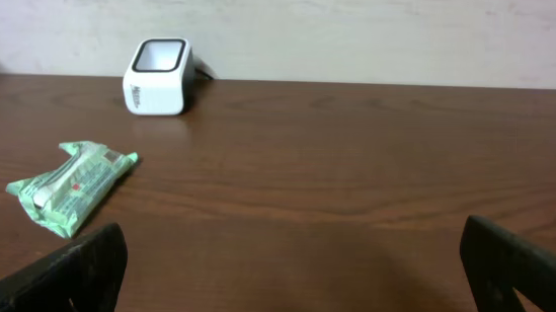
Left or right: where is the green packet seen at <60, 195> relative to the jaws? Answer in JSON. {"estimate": "left"}
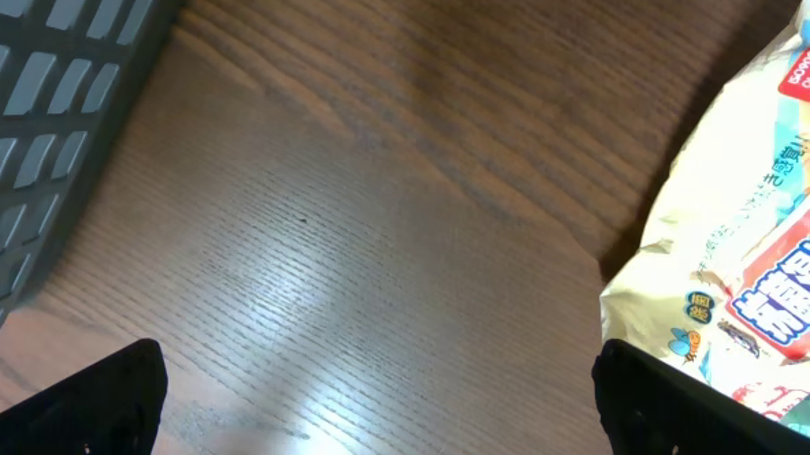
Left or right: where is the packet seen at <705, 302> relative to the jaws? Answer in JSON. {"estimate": "right"}
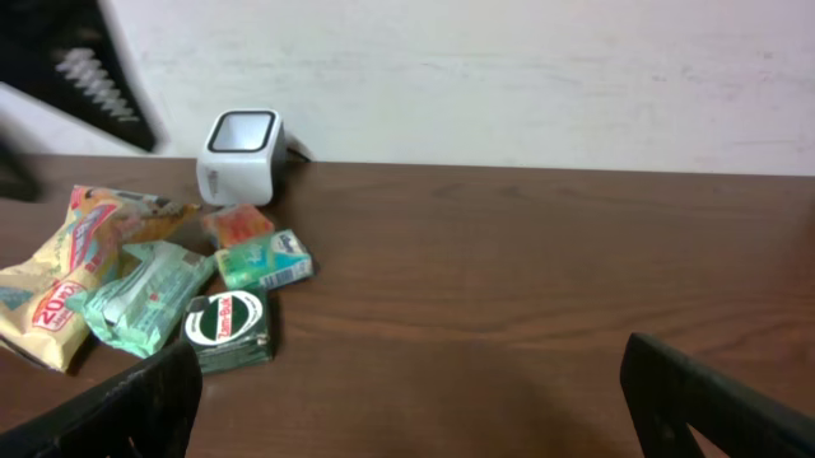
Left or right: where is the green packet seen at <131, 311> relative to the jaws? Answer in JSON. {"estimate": "left"}
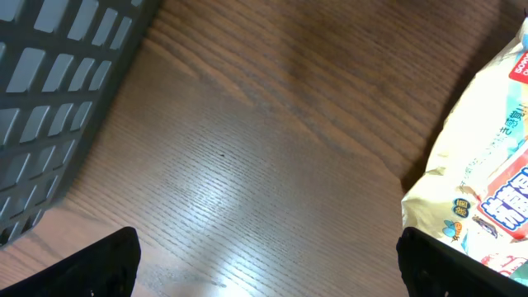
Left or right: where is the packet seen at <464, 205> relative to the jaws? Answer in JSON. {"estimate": "right"}
